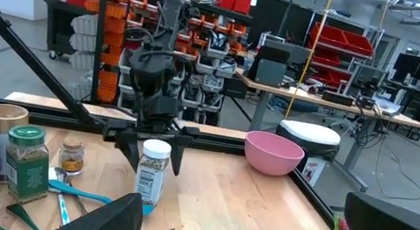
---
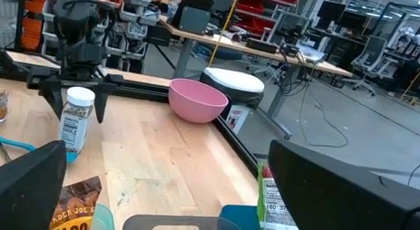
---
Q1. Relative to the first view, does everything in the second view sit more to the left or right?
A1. left

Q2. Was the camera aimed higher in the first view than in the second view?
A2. yes

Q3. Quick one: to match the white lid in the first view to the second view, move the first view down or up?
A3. up

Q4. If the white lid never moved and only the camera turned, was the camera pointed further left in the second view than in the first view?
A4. no

